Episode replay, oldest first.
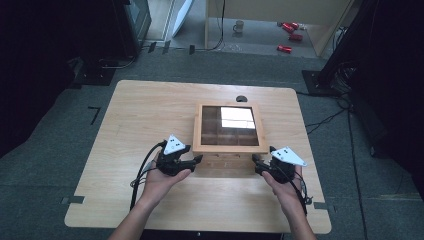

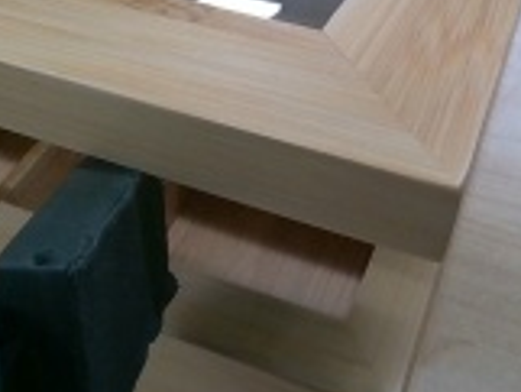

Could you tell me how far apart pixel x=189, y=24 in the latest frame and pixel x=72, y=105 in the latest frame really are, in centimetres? 1.7
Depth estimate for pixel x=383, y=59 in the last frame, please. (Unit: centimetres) 8.2
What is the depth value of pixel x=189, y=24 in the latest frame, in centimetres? 8.4
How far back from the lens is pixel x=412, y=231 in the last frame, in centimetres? 7.3
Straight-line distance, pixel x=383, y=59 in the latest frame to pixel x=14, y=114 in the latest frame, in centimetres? 4.3
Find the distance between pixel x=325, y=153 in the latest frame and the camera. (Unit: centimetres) 6.8
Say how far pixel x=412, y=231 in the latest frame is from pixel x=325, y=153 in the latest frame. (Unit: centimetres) 1.3
